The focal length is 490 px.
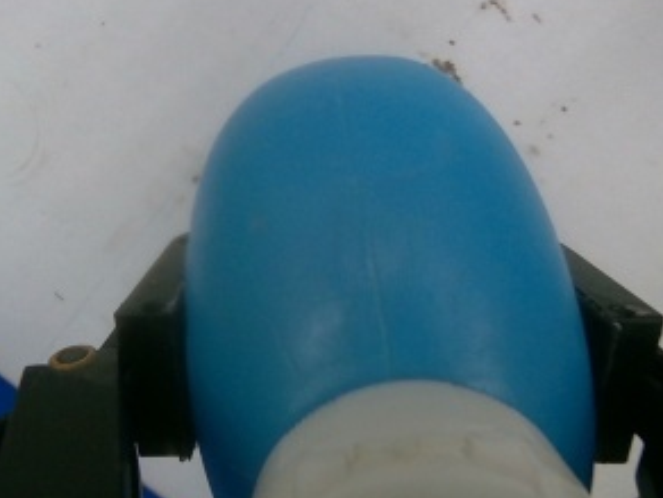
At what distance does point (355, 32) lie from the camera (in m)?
0.22

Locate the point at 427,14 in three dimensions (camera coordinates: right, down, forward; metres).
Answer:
(0.042, -0.102, 0.216)

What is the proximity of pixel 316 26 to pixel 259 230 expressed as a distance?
171 mm

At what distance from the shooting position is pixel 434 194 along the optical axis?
74mm

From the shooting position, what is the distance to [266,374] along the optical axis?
0.07 metres

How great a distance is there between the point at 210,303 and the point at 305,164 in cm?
2.6

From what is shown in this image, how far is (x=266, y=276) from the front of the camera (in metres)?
0.07

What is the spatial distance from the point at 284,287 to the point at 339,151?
0.02 m

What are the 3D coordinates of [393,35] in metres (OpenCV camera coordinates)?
(0.027, -0.094, 0.218)

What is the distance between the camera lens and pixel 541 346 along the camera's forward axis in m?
0.07

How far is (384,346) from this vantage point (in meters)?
0.07

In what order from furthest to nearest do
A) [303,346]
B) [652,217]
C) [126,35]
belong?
[652,217] > [126,35] > [303,346]

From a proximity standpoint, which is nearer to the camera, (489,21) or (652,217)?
(489,21)

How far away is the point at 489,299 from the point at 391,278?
0.046 feet

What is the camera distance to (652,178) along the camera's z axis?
23.6 cm

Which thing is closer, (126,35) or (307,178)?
(307,178)

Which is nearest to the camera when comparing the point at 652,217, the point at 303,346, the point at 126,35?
the point at 303,346

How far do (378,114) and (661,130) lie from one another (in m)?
0.21

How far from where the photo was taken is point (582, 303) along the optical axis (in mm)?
82

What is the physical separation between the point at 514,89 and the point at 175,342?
8.00 inches

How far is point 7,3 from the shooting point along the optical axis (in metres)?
0.21

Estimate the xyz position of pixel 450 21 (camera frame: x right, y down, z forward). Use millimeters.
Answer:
(52, -100, 217)

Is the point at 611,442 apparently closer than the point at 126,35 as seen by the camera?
Yes
